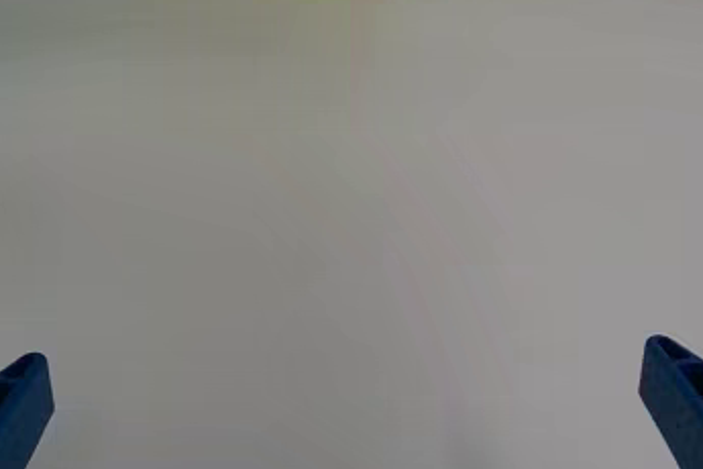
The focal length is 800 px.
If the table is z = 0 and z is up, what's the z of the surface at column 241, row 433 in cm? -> 0.0
